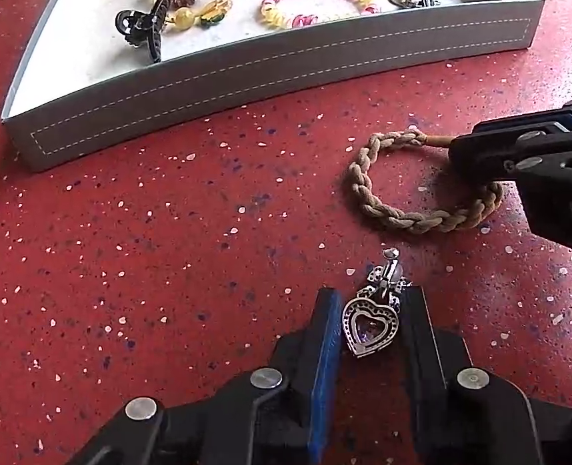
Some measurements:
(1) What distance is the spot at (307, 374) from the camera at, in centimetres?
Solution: Maybe 8.2 cm.
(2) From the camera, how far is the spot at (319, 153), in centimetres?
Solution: I'd estimate 17.0 cm.
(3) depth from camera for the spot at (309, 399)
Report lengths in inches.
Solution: The depth is 3.0 in.
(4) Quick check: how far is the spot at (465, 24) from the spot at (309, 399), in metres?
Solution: About 0.190 m.
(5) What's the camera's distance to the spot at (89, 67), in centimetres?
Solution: About 22.4 cm.
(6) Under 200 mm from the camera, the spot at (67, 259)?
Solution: yep
